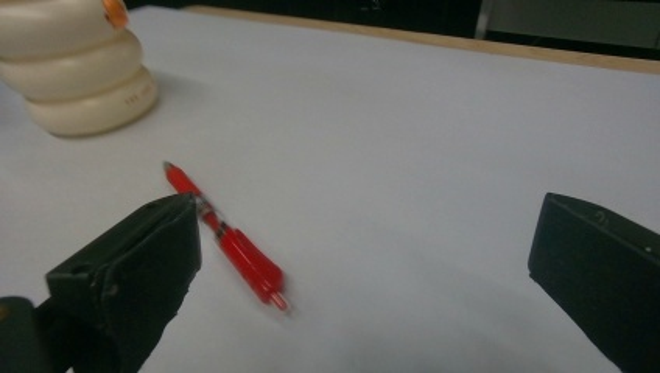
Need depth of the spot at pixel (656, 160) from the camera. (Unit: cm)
21.7cm
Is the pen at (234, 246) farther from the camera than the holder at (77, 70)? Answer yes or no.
No
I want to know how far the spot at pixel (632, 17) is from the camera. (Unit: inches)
47.2in
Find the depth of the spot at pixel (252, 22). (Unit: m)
0.505m
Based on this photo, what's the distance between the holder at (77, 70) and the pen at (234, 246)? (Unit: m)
0.194m
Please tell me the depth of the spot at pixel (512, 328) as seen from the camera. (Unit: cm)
14.4cm
